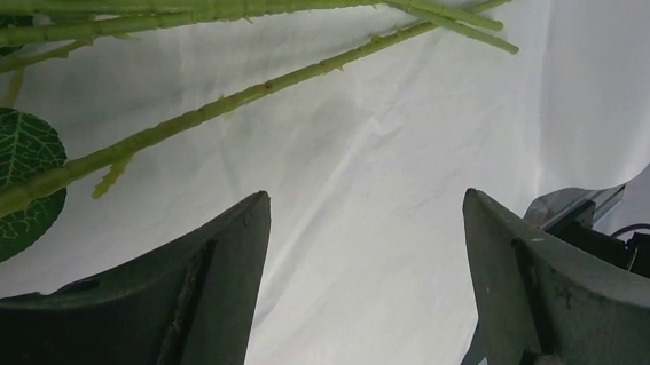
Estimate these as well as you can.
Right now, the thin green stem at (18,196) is 9.4 cm from the gripper tips.
